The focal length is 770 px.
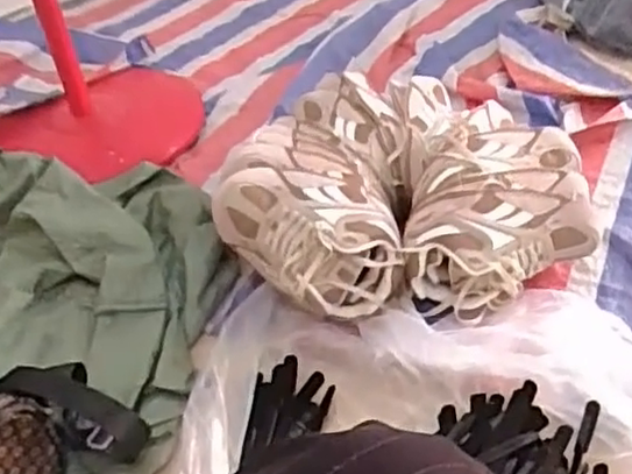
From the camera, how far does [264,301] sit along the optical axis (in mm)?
1060

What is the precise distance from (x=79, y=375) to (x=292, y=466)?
1.989 feet

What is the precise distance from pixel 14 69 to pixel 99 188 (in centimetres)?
75.3

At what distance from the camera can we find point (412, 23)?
163.8 centimetres

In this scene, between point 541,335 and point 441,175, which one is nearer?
point 541,335

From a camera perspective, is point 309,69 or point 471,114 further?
point 309,69

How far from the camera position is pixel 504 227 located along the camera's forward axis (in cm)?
91.8

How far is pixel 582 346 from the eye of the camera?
0.833m

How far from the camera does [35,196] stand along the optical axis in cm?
114.8

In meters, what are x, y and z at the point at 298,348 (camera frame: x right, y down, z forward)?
(-0.019, 0.136, 0.958)

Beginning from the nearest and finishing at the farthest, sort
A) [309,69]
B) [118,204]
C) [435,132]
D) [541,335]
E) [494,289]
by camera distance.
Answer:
[541,335]
[494,289]
[435,132]
[118,204]
[309,69]

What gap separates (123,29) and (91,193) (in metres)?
1.057

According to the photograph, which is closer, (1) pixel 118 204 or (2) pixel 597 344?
(2) pixel 597 344

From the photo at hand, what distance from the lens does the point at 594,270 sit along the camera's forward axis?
1.007 metres

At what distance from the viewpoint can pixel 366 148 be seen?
106.7cm

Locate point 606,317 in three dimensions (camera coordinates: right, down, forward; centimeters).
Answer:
(35.4, 9.8, 90.6)

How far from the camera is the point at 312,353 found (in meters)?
0.946

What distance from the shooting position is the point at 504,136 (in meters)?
1.013

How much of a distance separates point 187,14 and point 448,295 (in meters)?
1.317

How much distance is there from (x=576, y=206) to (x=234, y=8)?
1.272 m

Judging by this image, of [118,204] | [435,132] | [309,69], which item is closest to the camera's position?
[435,132]

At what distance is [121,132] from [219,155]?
20.3 cm

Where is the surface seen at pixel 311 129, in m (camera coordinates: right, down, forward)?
(-0.005, -0.154, 1.105)
